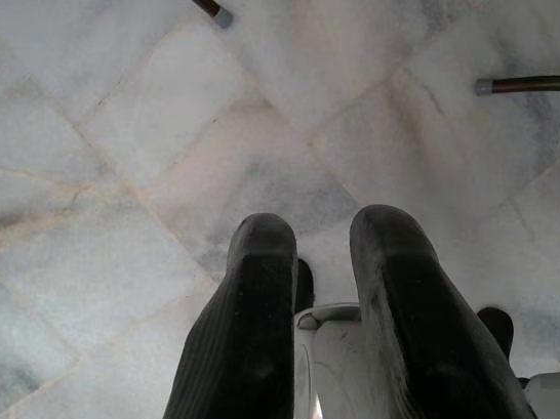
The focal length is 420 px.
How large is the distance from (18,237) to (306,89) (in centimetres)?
49.6

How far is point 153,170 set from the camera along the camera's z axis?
65.2 cm

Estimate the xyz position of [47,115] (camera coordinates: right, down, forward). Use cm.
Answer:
(-35.7, -14.5, 65.6)

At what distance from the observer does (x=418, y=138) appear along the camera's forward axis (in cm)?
65.7

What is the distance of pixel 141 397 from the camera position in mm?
647

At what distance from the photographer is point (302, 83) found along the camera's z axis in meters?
0.65

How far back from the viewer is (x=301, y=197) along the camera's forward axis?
648 mm

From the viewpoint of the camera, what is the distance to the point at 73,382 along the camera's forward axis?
647 mm

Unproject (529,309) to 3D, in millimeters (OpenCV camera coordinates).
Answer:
(394, 159, 642)

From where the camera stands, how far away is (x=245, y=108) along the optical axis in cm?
65.2

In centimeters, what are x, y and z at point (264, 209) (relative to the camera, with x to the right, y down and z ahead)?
(-2.4, 0.0, 64.8)

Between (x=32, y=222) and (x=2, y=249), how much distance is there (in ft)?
0.20

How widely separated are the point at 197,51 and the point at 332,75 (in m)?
0.21

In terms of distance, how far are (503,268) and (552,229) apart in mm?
102

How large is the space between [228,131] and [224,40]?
142mm

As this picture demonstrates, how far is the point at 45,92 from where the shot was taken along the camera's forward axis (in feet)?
2.15

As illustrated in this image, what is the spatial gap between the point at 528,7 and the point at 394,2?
0.22m

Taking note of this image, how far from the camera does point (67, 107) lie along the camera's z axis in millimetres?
656
